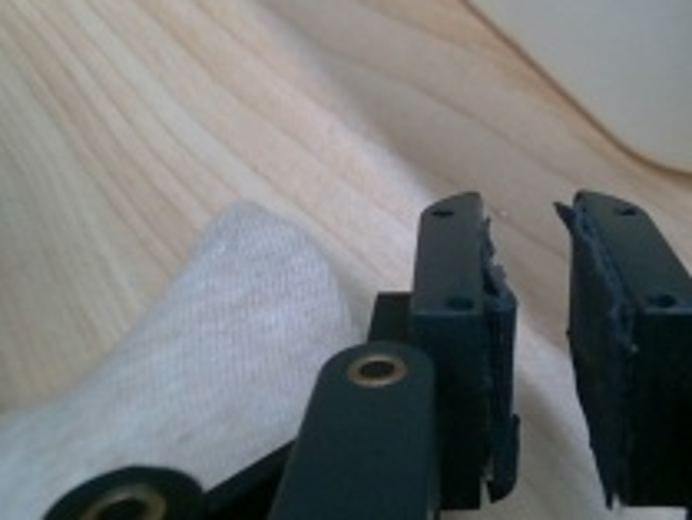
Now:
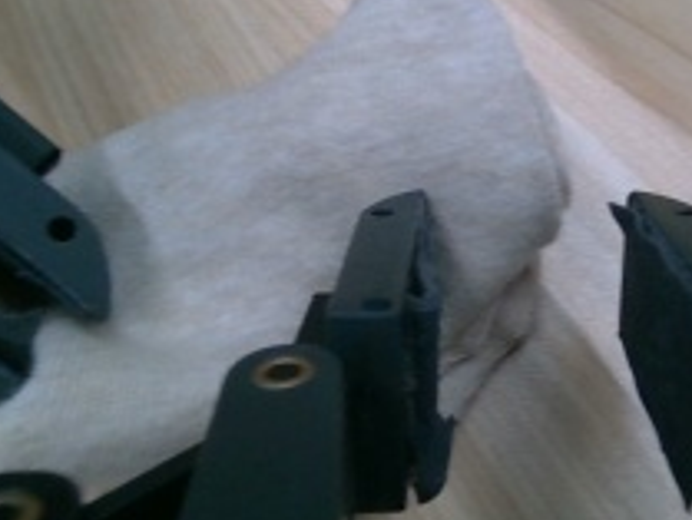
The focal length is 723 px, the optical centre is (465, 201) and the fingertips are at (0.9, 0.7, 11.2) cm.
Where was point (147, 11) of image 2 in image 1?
[15, 264]
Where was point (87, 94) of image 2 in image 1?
out of view
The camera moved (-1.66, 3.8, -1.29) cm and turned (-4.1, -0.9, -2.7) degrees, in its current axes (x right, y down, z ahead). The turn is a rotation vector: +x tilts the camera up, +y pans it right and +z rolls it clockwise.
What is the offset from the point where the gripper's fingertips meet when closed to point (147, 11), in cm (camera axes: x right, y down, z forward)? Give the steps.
In image 1: (15, 264)
Lens distortion: small
With the camera's turn undone = (15, 264) rotated by (4.1, 0.9, 2.7) degrees = (31, 191)
Disparity in y = 191 - 11 = 180 px
Pixels from centre = 191 - 201 = -10 px
Depth = (focal length · move down - pixels from centre · move ahead) / disparity = (723 · 3.8 - (-10) · (-1.29)) / 180 = (2747.4 - 12.9) / 180 = 2734.5 / 180 = 15.2 cm
Right of the camera = (x - centre x) · depth / focal length = (147 - 465) · 15.2 / 723 = -6.7 cm
Down from the camera = (y - centre y) · depth / focal length = (11 - 201) · 15.2 / 723 = -4.0 cm
Offset = (right, down, depth) - fingertips = (-6.7, -4.0, 15.2) - (0.9, 0.7, 11.2) = (-7.6, -4.7, 4.0) cm
Is that point where the fingertips would close? no
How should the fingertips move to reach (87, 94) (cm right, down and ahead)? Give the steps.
In image 1: out of view, so can't triangulate
Estimated depth ≈ 14.0 cm
Right of the camera = (x - centre x) · depth / focal length = (87 - 465) · 14.0 / 723 = -7.3 cm
Down from the camera = (y - centre y) · depth / focal length = (94 - 201) · 14.0 / 723 = -2.1 cm
Offset = (right, down, depth) - fingertips = (-7.3, -2.1, 14.0) - (0.9, 0.7, 11.2) = (-8.2, -2.8, 2.8) cm
Is that point where the fingertips would close? no
